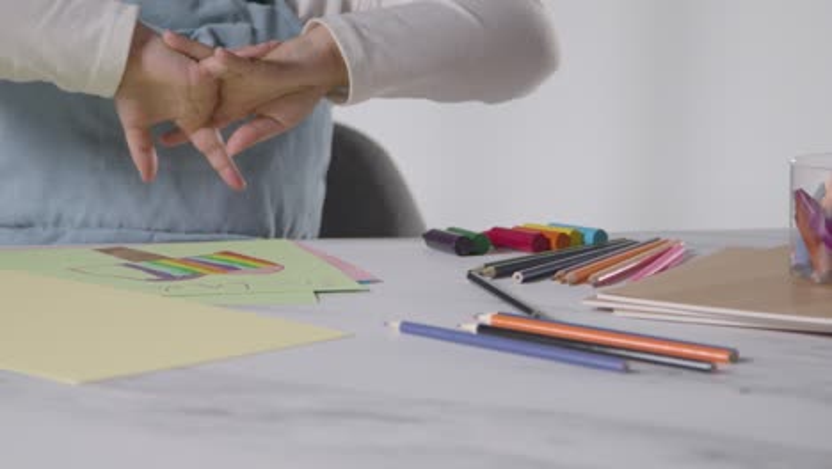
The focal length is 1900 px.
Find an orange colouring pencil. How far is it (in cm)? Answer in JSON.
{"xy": [612, 338], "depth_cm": 109.6}
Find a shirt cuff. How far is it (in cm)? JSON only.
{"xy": [349, 59], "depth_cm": 174.2}
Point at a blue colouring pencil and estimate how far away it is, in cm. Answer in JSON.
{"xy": [514, 347], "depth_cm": 109.3}
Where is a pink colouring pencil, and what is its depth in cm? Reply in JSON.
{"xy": [660, 263], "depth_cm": 139.1}
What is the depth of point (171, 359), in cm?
107.6
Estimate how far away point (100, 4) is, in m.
1.689
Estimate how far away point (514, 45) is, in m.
1.933
